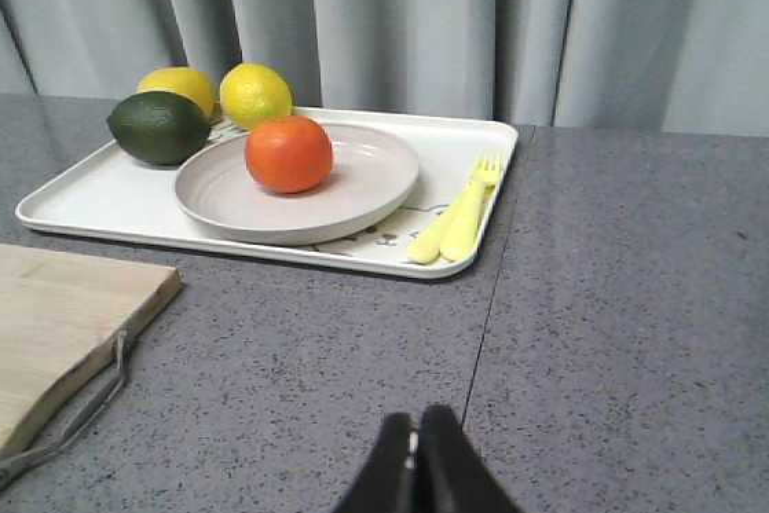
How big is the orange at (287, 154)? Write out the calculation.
Actual size ≈ 6.9 cm
Endpoints: (245, 154), (332, 154)
Size in pixels = 332 - 245 = 87 px
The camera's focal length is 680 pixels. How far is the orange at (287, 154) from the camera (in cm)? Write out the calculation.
Depth = focal length * actual size / size in pixels = 680 * 6.9 / 87 = 53.9 cm
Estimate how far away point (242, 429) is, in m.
0.353
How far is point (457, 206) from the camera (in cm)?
52.7
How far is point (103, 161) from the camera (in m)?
0.634
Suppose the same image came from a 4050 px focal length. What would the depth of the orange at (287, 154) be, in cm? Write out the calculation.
Depth = focal length * actual size / size in pixels = 4050 * 6.9 / 87 = 321.2 cm
